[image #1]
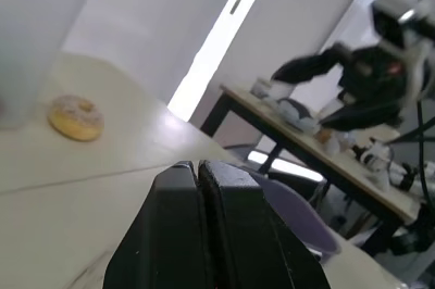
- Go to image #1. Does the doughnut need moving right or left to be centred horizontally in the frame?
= right
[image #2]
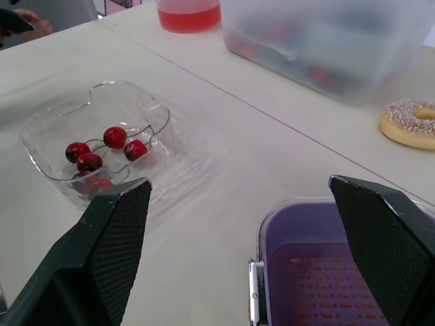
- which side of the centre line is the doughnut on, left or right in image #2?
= right
